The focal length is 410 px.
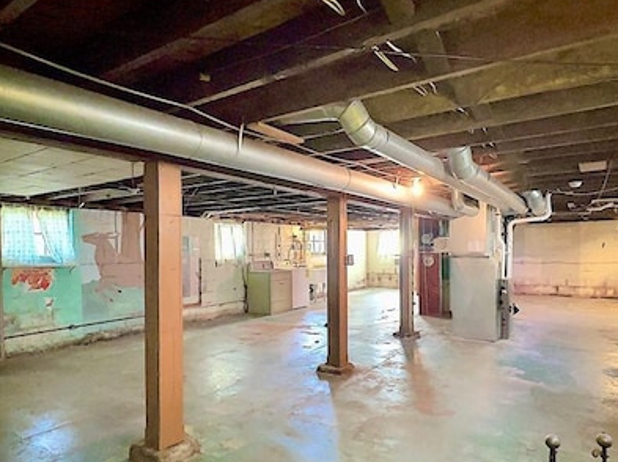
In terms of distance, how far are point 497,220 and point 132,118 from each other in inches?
242

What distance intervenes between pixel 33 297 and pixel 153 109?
16.8ft

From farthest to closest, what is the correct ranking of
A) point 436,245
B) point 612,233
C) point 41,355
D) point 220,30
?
point 612,233 → point 436,245 → point 41,355 → point 220,30

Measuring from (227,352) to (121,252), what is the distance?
2.75 meters

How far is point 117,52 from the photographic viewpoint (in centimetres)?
172

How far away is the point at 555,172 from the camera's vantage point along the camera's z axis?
14.0 feet

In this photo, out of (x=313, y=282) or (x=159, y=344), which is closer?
(x=159, y=344)

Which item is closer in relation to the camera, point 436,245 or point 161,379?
point 161,379

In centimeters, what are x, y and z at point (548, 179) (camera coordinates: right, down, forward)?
(294, -61, 493)

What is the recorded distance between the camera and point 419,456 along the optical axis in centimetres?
268

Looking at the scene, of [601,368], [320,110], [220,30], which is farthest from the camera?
[601,368]

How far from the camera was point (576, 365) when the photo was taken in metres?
4.74

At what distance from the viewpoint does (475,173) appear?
3.43 meters

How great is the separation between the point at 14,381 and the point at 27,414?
1279mm

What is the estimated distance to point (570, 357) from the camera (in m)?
5.09

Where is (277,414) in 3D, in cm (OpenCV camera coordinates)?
(-27, 162, 350)

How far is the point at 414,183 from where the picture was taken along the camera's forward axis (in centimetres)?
463

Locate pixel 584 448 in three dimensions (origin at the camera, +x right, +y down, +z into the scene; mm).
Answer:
(1982, 1572, 2752)

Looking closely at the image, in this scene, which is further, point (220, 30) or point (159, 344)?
point (159, 344)

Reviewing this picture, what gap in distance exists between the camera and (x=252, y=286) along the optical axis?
919 centimetres

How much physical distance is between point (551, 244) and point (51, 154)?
1236 centimetres

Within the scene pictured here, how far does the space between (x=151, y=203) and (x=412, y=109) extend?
1.74 metres

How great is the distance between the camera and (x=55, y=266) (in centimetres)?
620
